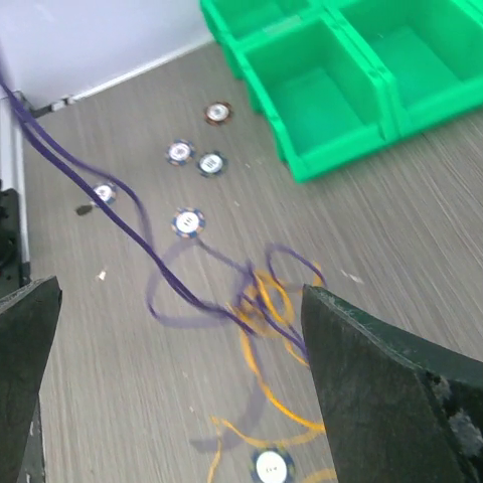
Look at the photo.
(1) If I tell someone standing where the camera is to look right of the poker chip at (x=188, y=221) to find the blue-rimmed chip at (x=274, y=460), is that correct advice?
(1) yes
(2) no
Solution: (1) yes
(2) Which of the two gets the smaller horizontal pixel coordinate, the blue-rimmed chip at (x=274, y=460) or the poker chip at (x=188, y=221)?
(1) the poker chip
(2) the blue-rimmed chip
Solution: (1) the poker chip
